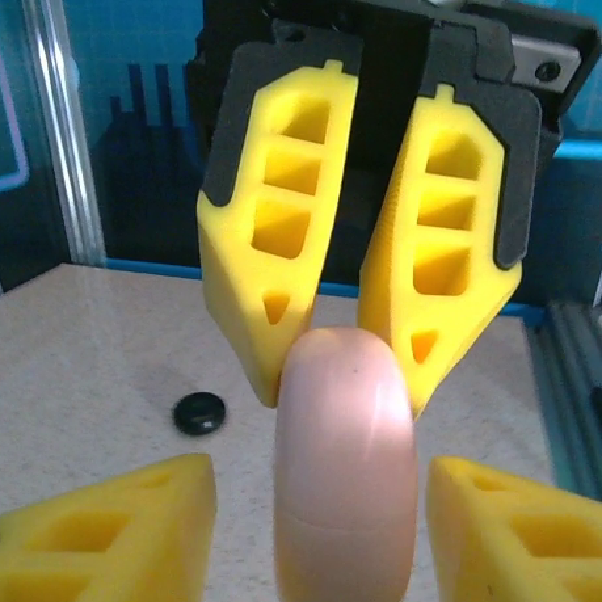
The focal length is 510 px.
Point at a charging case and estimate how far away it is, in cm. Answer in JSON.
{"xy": [342, 468], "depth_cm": 6.5}
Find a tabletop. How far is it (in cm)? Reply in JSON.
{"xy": [53, 374], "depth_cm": 53.8}
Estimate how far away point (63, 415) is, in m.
0.48
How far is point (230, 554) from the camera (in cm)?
34.4
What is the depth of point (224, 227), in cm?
9.1
